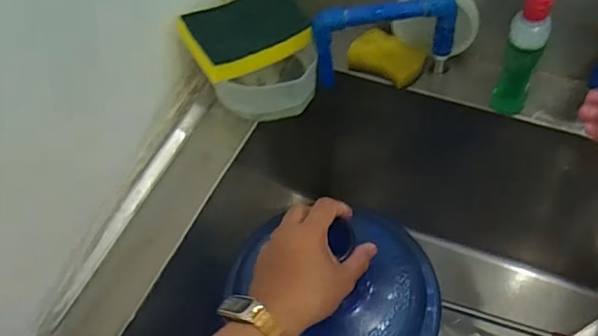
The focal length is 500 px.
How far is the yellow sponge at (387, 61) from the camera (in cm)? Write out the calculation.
Opposite edges: (350, 44), (422, 72)
Physical size ≈ 10.8 cm
Size in pixels = √((422 − 350)² + (72 − 44)²) = 77 px
Distance from the camera = focal length × physical size / size in pixels = 500 × 10.8 / 77 = 70.1 cm
